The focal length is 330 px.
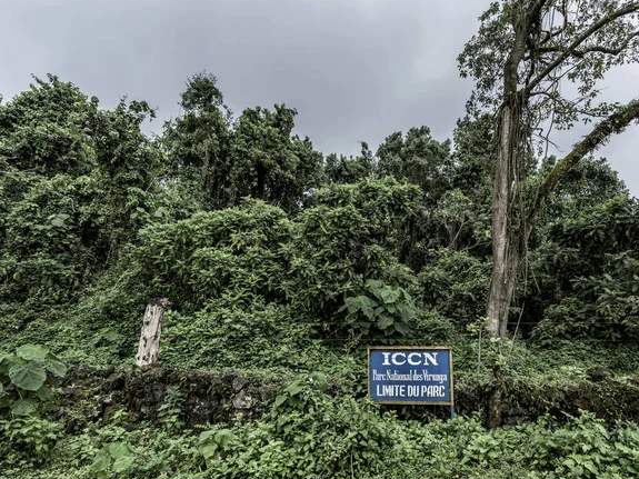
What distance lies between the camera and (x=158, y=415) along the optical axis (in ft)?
13.3

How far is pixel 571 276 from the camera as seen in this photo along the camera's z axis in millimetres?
7436

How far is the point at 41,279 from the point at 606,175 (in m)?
18.7

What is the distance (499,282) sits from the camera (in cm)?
671

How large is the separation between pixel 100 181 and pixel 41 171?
12.5 feet

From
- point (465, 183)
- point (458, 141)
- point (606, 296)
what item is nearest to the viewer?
point (606, 296)

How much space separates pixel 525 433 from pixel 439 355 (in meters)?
1.07

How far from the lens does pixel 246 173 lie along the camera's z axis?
14.1m

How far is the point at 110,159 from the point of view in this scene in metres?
9.49

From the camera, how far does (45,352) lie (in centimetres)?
393

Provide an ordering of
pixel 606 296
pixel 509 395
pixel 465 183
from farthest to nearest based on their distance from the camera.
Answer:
pixel 465 183
pixel 606 296
pixel 509 395

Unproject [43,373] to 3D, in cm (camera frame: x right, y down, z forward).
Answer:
(-315, 153, 374)

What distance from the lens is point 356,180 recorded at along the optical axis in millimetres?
16423

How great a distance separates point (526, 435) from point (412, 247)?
12.2m

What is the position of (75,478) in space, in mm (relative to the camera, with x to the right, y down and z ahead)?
(-2312, 2259, 3092)

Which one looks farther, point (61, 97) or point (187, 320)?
point (61, 97)

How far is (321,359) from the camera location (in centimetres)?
515

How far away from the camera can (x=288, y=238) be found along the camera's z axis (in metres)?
7.96

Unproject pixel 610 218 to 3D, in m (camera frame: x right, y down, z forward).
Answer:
(6.01, -0.43, 6.94)

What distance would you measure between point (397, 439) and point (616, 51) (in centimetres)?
904

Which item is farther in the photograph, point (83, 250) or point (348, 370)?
point (83, 250)

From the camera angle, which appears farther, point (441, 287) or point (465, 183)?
point (465, 183)

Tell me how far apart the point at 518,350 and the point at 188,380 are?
17.3 feet
